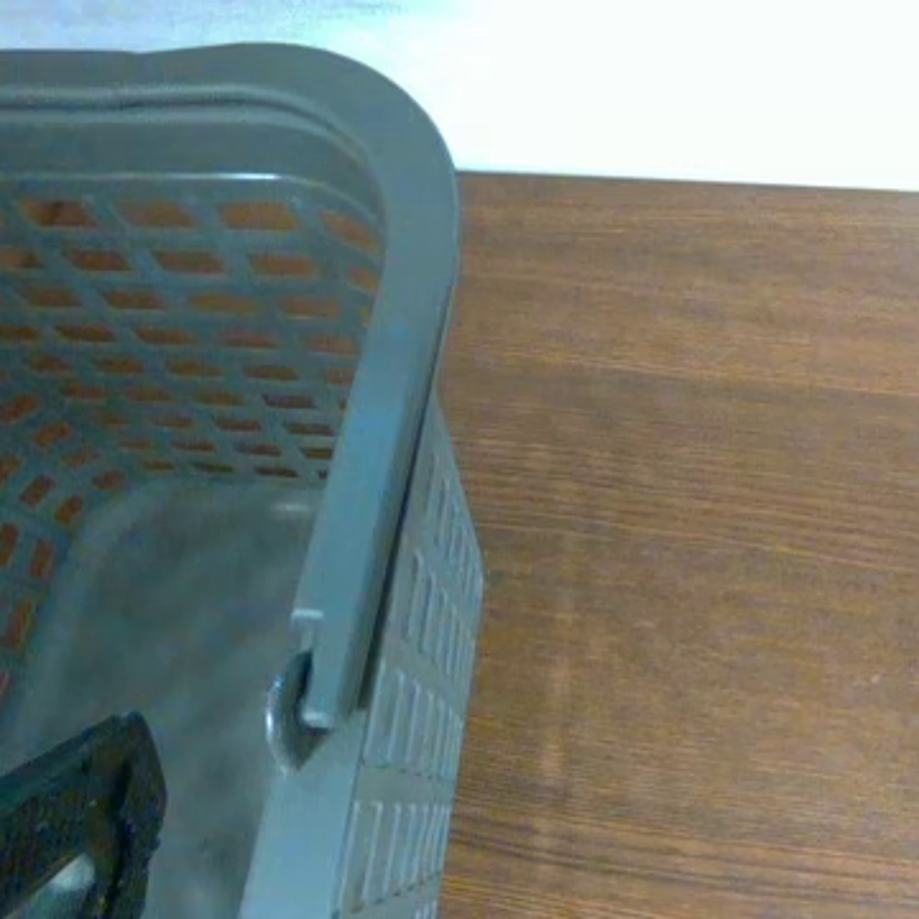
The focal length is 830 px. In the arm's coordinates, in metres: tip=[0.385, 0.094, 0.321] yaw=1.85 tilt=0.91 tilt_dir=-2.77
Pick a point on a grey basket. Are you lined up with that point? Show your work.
Grey basket: at (108, 251)
Where the gripper would land if lowered straight down: (650, 833)
Error right in the picture: about -0.208 m
Error up in the picture: about 0.208 m
Picture right, in the arm's axes = (cos(yaw), sin(yaw)) = (cos(1.85), sin(1.85)) = (-0.276, 0.961)
Picture up, in the arm's axes = (-sin(yaw), cos(yaw)) = (-0.961, -0.276)
Move = error right * picture right + error up * picture up = -0.208 * (-0.276, 0.961) + 0.208 * (-0.961, -0.276) = (-0.142, -0.257) m
Goal = tip + move = (0.385, 0.094) + (-0.142, -0.257) = (0.243, -0.163) m
Length of the move = sqrt((-0.142)^2 + (-0.257)^2) = 0.294 m
Lined up (within 0.02 m)? 0.294 >= 0.02, so no
